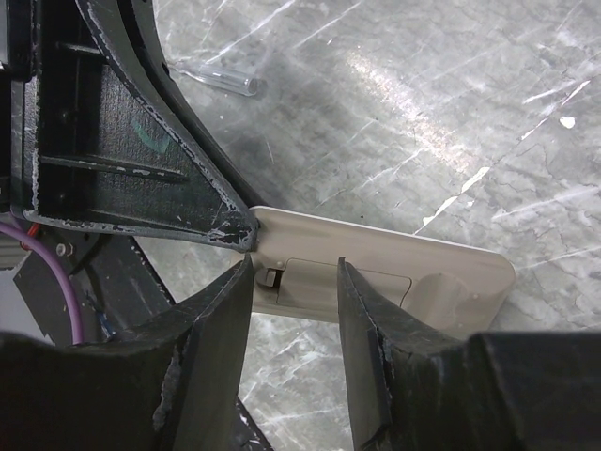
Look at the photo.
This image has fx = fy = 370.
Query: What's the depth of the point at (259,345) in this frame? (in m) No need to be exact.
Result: Depth: 0.25 metres.
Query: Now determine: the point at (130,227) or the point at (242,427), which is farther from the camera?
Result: The point at (242,427), by depth.
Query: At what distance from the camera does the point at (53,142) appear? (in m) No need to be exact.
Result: About 0.13 metres from the camera.
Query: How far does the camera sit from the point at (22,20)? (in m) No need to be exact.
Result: The camera is 0.11 metres from the point at (22,20).
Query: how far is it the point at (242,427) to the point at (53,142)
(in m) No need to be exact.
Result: 0.21 metres
